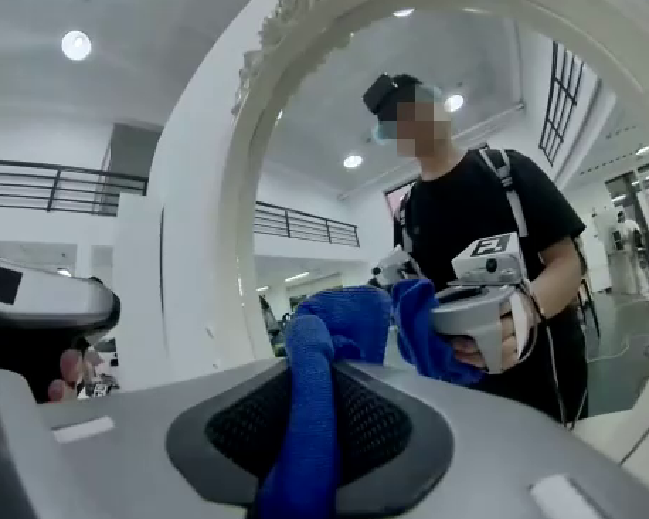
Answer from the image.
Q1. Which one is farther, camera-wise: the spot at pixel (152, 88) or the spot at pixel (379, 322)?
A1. The more distant is the spot at pixel (152, 88).

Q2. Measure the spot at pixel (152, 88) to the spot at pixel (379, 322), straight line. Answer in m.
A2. Roughly 5.470m in a straight line.

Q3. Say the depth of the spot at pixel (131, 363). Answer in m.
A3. 0.740m.

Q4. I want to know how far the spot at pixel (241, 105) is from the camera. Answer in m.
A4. It's about 0.275m away.

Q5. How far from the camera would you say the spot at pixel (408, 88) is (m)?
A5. 0.443m.

